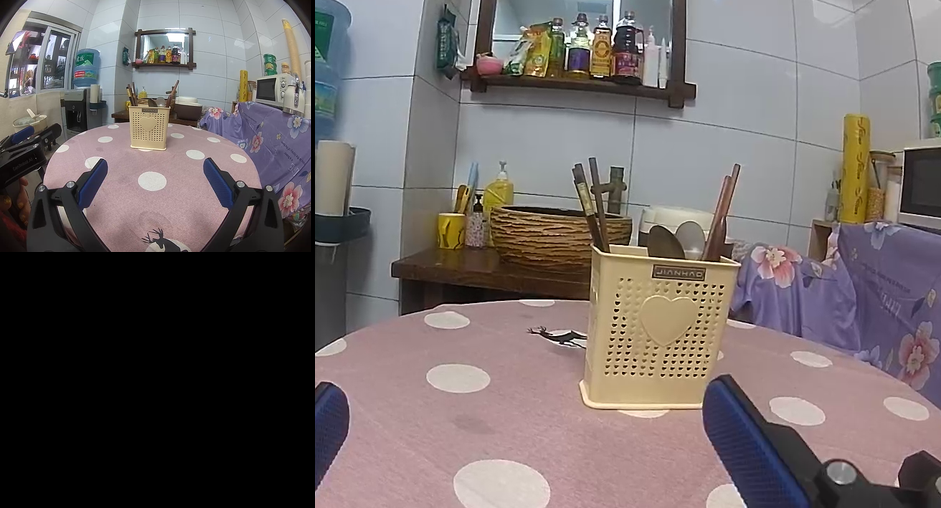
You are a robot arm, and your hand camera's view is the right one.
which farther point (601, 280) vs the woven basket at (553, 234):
The woven basket at (553, 234)
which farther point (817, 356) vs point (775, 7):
Point (775, 7)
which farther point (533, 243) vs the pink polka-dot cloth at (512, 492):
Point (533, 243)
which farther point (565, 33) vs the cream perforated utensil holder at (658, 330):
Point (565, 33)
